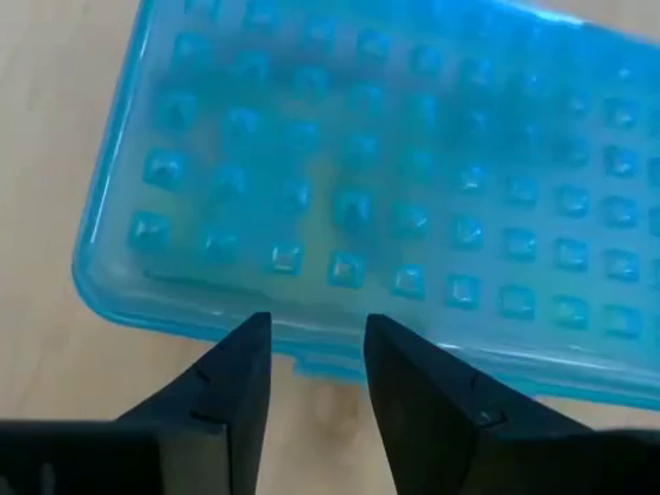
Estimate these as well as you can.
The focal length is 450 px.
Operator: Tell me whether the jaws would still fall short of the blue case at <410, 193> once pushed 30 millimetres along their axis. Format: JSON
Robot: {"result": true}
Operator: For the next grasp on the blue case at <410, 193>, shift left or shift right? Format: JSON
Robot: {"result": "right"}
